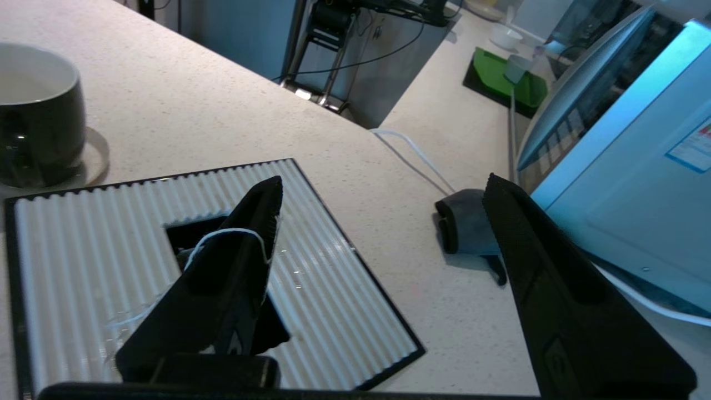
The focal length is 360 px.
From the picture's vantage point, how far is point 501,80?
0.95 meters

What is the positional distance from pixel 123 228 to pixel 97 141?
11.14 inches

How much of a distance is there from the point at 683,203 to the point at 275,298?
50.8 cm

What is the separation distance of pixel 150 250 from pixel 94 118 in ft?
1.11

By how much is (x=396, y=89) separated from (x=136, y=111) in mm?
1313

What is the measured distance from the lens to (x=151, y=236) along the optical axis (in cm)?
16.1

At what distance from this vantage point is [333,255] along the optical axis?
0.19 metres

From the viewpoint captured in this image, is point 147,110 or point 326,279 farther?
point 147,110

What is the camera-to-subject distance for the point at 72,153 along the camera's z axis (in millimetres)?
316

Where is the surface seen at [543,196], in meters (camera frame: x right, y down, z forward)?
(0.257, -0.003, 0.493)

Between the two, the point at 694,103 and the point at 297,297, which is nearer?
the point at 297,297

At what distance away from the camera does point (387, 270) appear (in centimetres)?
38.2

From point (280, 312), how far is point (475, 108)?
738 mm

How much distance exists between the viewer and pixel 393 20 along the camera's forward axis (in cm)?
144.5

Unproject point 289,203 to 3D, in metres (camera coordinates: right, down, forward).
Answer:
(-0.039, 0.003, 0.207)

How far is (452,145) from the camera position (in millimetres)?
630

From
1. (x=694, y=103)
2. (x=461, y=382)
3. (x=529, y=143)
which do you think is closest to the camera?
(x=461, y=382)

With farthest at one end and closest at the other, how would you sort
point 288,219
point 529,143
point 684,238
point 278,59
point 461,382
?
point 278,59, point 529,143, point 684,238, point 461,382, point 288,219

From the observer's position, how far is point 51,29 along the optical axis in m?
0.49

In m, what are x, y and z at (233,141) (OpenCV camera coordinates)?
(-0.154, -0.070, 0.443)

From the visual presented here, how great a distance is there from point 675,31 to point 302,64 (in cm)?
121.6

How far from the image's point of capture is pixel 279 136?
1.578 ft
